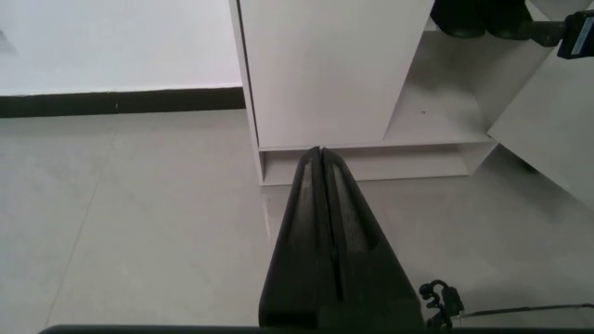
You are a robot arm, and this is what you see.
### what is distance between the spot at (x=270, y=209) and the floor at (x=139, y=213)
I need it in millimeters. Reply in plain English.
Estimated: 250mm.

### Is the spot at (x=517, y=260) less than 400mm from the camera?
no

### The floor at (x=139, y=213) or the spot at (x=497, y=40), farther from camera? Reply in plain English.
The floor at (x=139, y=213) sits farther back.

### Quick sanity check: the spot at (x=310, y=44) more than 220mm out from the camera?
yes

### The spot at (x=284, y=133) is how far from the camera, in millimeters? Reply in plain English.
It's 488mm away.

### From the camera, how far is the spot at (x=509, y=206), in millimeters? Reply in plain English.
Its depth is about 611mm.

